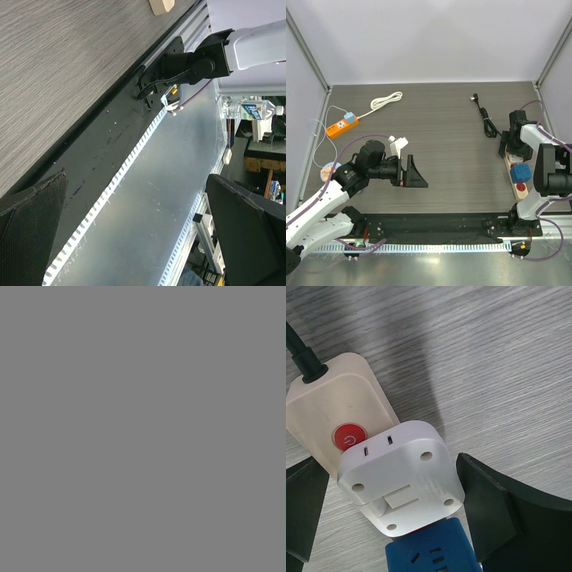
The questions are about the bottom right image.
How far away is the white plug at (398, 477) from the hand's fingertips in cm? No need to be exact. Format: JSON
=> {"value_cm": 4}
quick check: the beige power strip at (328, 405) left or right of the tool tip
Format: JSON
=> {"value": "left"}
Would you need to slide right to line up with the blue plug at (435, 554)? Format: JSON
=> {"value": true}
